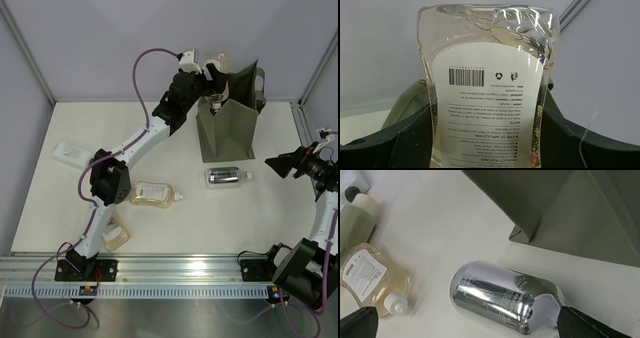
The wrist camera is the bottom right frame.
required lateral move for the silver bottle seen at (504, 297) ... Right
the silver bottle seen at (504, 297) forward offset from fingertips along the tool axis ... 118 millimetres
